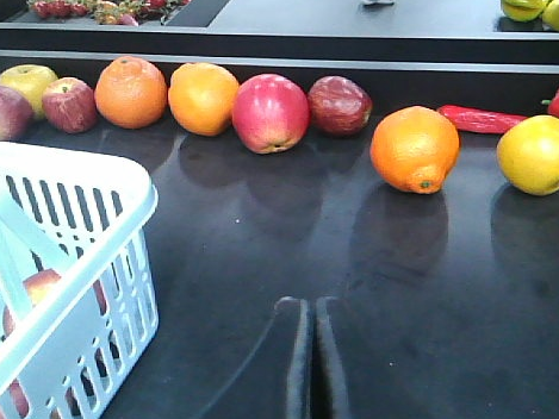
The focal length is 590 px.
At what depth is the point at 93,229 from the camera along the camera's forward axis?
49.4 cm

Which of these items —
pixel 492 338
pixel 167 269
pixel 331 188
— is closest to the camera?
pixel 492 338

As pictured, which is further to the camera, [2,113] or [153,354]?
[2,113]

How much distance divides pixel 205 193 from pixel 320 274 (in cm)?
19.0

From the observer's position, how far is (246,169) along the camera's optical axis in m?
0.706

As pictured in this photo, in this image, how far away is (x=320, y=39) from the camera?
0.845 m

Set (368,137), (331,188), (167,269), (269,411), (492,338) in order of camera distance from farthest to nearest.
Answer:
(368,137) > (331,188) > (167,269) > (492,338) > (269,411)

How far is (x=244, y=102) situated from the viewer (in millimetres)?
691

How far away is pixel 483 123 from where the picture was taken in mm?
711

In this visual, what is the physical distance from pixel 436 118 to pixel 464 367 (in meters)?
0.263

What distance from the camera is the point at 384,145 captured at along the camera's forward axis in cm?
60.7

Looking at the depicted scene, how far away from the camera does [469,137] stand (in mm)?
720

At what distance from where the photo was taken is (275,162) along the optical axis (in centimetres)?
71.5

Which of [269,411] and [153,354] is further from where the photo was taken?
[153,354]

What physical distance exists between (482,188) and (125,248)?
0.395 metres

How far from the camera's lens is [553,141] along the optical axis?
0.566 meters

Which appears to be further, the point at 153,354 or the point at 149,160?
the point at 149,160

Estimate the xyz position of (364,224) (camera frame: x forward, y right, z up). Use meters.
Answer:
(0.607, 0.088, -0.015)

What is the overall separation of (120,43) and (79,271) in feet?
2.162

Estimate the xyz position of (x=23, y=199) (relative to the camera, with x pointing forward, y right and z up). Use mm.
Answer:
(504, -210, 9)

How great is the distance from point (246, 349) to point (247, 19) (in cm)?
78.5

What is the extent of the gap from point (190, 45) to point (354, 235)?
1.523ft

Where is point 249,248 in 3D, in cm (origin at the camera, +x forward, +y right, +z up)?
(59.0, -2.9, -3.9)
